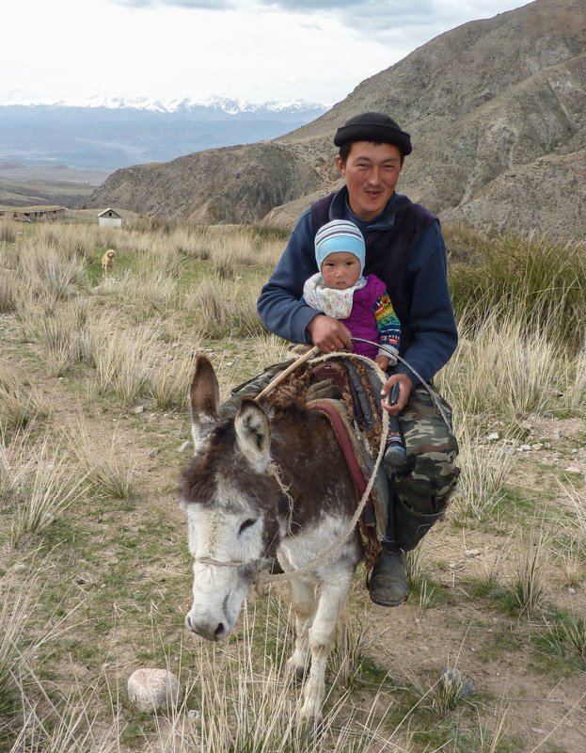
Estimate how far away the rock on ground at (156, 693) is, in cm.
237.1
